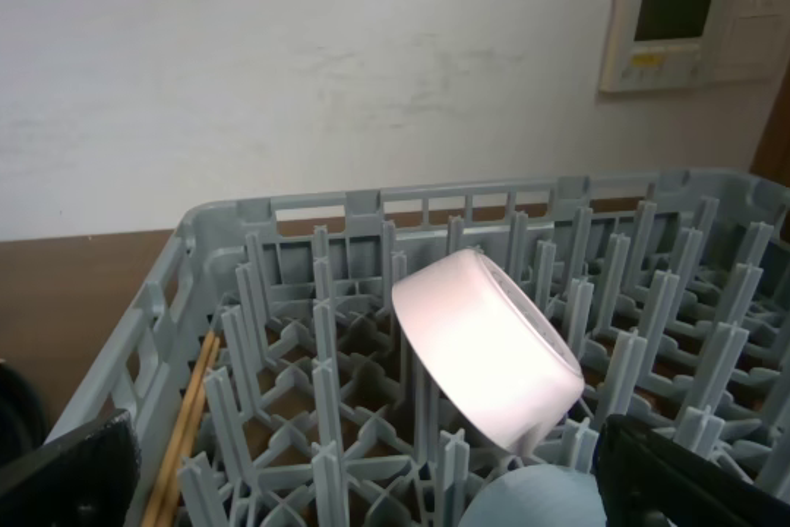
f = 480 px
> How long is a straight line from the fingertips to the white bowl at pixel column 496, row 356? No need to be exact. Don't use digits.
six inches
